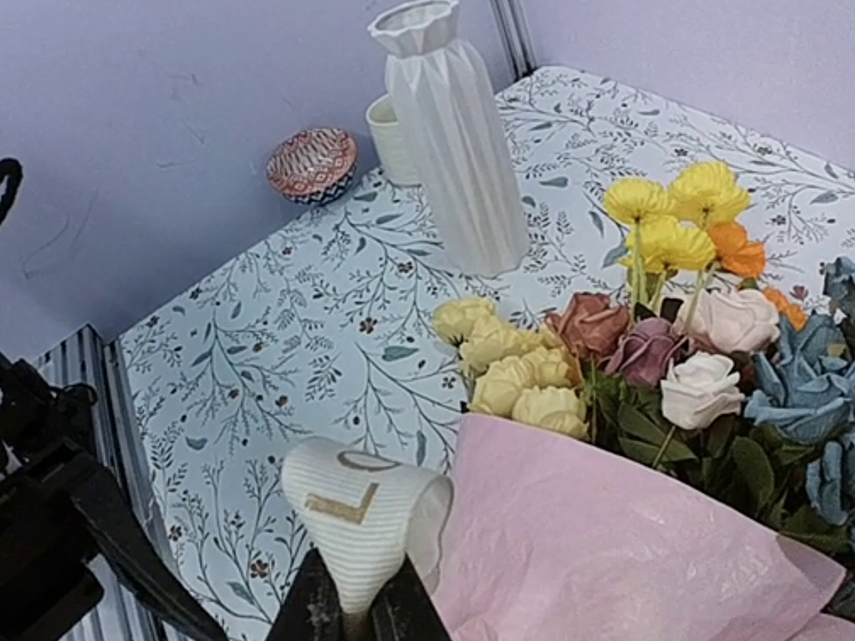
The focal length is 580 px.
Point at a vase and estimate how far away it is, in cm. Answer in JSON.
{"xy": [436, 77], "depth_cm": 39.1}
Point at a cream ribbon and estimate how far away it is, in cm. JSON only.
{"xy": [372, 509], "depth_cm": 7.9}
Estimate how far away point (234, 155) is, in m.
0.716
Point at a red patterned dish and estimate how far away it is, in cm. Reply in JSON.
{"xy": [312, 167], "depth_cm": 70.1}
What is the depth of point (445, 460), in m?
0.398
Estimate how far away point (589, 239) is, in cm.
49.7
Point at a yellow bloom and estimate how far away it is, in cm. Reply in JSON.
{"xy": [633, 199], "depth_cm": 34.8}
